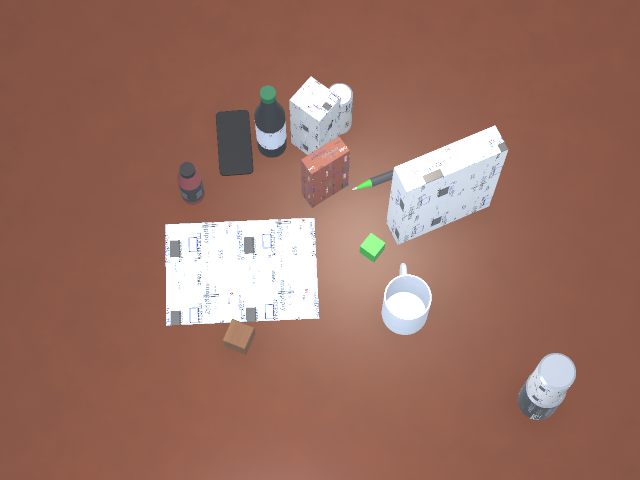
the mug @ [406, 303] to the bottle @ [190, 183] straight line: 0.5 m.
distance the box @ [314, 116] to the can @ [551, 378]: 0.7 m.
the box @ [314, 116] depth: 2.4 m.
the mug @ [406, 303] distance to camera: 2.5 m.
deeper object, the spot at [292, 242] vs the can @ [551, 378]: The spot at [292, 242].
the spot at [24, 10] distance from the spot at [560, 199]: 1.2 m.
